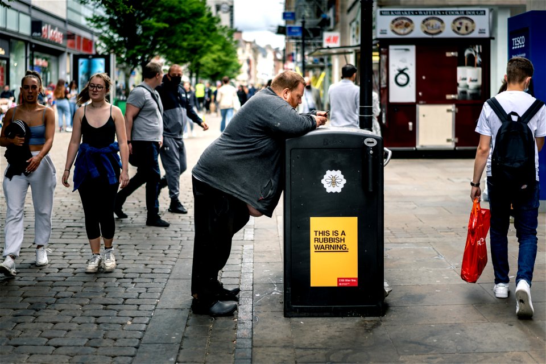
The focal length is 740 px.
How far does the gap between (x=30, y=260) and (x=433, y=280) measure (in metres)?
3.64

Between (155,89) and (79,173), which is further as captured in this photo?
(155,89)

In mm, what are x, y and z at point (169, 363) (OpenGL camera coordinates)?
(-597, -1042, -4273)

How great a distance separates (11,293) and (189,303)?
4.68 ft

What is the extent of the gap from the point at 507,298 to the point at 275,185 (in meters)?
1.95

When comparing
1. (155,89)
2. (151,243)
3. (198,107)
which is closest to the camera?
(151,243)

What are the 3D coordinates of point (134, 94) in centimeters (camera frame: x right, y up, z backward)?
(-158, 99, -846)

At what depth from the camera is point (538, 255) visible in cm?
682

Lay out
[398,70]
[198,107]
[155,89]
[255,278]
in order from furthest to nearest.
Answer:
[198,107]
[398,70]
[155,89]
[255,278]

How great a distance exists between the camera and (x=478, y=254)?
17.8 feet

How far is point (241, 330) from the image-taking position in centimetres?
487

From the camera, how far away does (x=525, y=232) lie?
17.6 ft

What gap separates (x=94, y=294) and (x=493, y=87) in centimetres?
1333

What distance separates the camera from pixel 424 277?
614 centimetres

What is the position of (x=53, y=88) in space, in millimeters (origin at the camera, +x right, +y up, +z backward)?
(-11325, 4820, -38281)

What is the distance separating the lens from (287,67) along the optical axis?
44.3 meters

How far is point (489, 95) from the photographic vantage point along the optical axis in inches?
632

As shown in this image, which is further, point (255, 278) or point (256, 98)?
point (255, 278)

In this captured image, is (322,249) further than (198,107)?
No

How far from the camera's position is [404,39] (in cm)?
1584

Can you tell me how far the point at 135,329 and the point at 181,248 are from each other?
258 cm

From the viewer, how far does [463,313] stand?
203 inches

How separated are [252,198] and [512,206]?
211 cm
